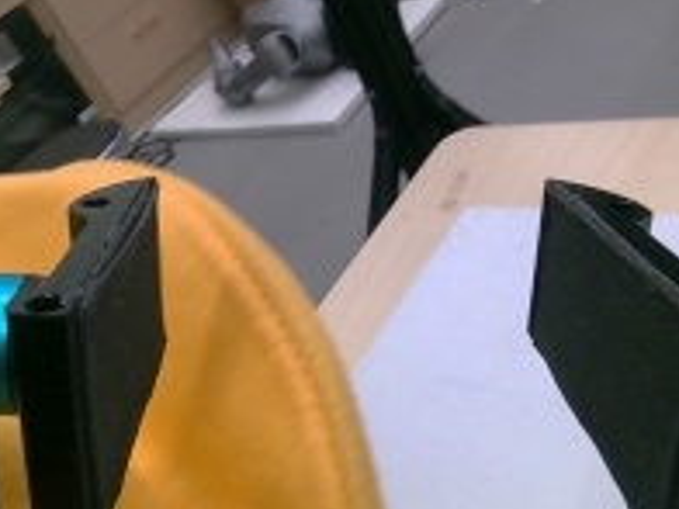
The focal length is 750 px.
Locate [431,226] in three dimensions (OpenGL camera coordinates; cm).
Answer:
(5.7, 1.8, -48.5)

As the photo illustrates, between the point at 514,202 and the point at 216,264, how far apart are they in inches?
14.96

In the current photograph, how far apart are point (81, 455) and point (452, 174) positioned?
1.572 feet

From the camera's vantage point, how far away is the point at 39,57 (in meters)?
2.468

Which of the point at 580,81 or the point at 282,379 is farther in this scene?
the point at 580,81

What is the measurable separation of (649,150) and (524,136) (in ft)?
0.296

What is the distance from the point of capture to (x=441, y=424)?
0.350 meters

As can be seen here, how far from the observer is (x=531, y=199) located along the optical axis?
477 millimetres

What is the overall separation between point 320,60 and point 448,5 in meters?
0.556

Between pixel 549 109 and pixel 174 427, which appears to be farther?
pixel 549 109

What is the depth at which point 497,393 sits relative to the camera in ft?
1.151

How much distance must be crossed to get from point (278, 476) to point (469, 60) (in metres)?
2.144

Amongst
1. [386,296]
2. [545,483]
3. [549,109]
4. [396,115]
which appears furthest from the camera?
[549,109]

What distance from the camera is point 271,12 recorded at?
2.280m

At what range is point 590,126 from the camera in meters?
0.511

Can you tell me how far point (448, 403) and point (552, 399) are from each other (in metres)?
0.047

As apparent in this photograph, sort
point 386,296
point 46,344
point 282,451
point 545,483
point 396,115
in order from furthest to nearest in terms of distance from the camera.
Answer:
point 396,115, point 386,296, point 545,483, point 282,451, point 46,344

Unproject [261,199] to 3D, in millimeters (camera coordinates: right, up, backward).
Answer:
(-207, 146, -1956)

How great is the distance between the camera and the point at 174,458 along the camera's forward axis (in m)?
0.129

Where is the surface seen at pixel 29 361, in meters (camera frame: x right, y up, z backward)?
(-0.029, -0.010, -0.069)

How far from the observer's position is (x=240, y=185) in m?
2.072

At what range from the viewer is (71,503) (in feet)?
0.239

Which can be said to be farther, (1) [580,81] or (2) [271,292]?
(1) [580,81]
